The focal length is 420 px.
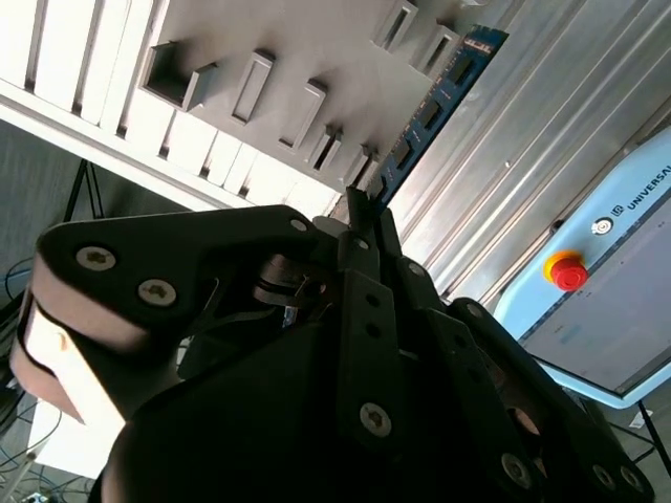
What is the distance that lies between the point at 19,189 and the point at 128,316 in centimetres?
160.2

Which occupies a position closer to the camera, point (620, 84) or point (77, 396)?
point (77, 396)

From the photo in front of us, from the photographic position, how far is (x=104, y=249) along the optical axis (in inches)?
3.10

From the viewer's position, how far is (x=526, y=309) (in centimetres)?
41.5

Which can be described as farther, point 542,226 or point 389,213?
point 542,226

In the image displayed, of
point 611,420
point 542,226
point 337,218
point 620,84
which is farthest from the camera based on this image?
point 611,420

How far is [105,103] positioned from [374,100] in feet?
0.764

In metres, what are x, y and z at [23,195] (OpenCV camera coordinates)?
(-1.008, -0.172, 1.333)

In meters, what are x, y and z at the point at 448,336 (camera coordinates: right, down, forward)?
(0.026, 0.021, 0.096)

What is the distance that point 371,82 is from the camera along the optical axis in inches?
13.21

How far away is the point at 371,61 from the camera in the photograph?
32.7 centimetres

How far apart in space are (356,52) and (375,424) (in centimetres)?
31.5

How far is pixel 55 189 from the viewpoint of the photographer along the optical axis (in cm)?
131.2

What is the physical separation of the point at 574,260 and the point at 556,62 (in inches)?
6.71

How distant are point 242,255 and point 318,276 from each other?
0.93 inches

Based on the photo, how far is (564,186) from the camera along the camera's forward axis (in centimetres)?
38.2

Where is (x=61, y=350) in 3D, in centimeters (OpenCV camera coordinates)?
(-5.0, 1.9, 7.5)

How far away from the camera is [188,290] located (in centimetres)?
7.9

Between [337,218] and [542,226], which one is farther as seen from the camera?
[542,226]

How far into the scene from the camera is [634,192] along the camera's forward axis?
34.8 cm

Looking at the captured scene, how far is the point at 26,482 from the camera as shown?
6.804ft

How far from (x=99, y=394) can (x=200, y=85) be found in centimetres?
29.7

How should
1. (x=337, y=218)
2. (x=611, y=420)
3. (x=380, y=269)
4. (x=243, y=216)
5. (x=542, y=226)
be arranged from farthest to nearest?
(x=611, y=420) > (x=542, y=226) > (x=337, y=218) > (x=380, y=269) > (x=243, y=216)
